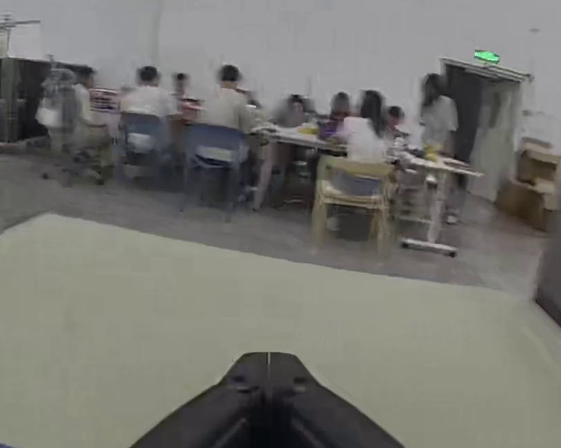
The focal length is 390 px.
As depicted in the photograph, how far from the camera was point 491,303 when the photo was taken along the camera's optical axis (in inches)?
49.76

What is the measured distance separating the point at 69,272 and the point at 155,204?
246.8 centimetres

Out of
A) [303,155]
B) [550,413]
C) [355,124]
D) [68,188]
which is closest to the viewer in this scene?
[550,413]

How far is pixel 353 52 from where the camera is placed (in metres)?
5.567

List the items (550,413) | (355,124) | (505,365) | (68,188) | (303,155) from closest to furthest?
(550,413)
(505,365)
(355,124)
(68,188)
(303,155)

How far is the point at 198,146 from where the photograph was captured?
323.5 centimetres

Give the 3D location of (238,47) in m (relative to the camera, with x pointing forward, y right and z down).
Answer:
(5.668, -0.658, -2.745)

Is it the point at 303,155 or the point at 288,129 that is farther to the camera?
the point at 303,155

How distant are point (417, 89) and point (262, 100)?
2.458 m

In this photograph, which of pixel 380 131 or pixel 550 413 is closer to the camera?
pixel 550 413

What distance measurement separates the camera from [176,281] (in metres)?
1.150

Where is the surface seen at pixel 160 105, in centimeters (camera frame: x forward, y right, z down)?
(338.0, -110.3, -108.1)

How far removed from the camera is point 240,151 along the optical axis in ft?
10.517

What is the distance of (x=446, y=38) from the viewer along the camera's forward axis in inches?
211.46

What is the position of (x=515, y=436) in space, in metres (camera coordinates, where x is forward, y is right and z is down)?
(0.652, 0.486, 0.454)

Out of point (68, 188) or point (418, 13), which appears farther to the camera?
point (418, 13)

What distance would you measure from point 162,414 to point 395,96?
5.925m

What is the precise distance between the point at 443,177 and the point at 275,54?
12.242 feet

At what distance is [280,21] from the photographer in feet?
18.056

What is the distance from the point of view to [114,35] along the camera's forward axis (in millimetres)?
5724

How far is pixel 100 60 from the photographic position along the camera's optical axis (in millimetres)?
5867

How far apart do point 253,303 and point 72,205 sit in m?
2.626

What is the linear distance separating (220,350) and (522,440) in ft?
2.268
